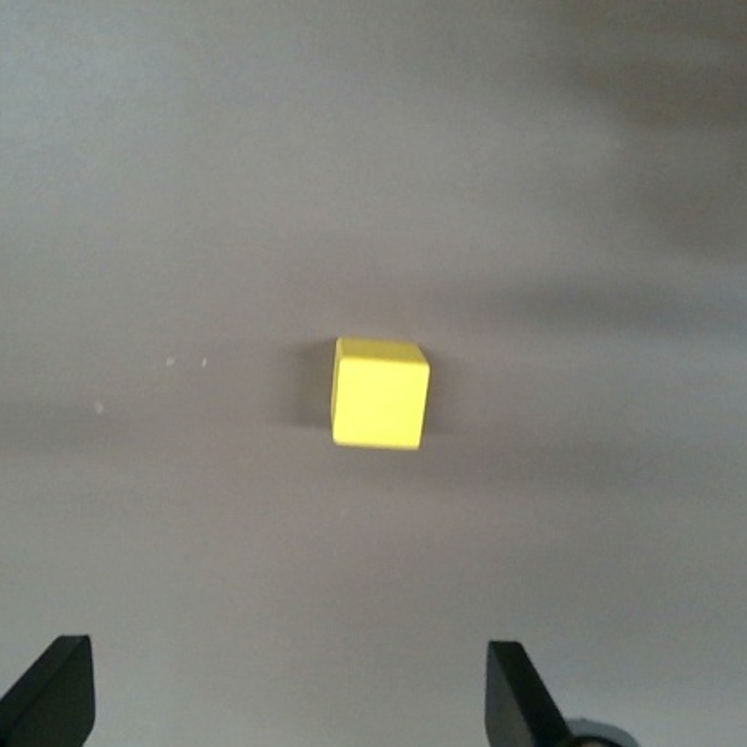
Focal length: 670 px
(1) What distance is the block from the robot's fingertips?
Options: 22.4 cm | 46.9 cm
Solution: 22.4 cm
